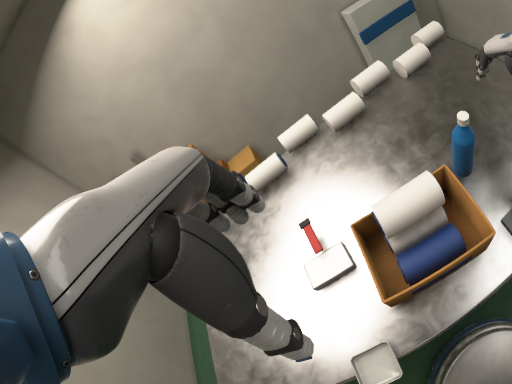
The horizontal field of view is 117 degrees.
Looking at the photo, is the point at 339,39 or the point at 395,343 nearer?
the point at 395,343

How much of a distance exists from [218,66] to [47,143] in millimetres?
1568

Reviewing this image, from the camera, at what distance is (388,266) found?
1.910 ft

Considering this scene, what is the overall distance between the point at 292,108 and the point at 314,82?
29.1cm

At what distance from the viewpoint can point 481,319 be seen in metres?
0.800

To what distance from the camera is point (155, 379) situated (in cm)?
141.2

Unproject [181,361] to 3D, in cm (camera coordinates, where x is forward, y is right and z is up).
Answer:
(171.9, -63.2, -143.8)

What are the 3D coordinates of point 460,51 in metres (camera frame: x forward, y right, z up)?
(0.693, 0.874, 0.601)

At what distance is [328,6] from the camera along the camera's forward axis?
145.3 centimetres

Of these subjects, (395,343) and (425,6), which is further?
(425,6)

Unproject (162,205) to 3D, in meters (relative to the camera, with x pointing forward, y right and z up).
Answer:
(0.104, -0.041, -0.006)

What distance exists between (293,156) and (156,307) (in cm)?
179.9

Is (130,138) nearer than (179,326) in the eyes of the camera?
Yes

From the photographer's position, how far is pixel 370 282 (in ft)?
1.965

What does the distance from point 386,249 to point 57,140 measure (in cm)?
230.5

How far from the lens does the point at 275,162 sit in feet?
3.172

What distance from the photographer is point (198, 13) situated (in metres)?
1.329

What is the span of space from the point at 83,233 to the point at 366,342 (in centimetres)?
67.7

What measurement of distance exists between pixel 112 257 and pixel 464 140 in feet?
2.208

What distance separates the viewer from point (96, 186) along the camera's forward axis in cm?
199.0

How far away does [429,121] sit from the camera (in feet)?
2.267

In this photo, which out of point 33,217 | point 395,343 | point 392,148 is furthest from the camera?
point 33,217

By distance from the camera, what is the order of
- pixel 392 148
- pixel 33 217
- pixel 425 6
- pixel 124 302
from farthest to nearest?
pixel 425 6
pixel 33 217
pixel 392 148
pixel 124 302
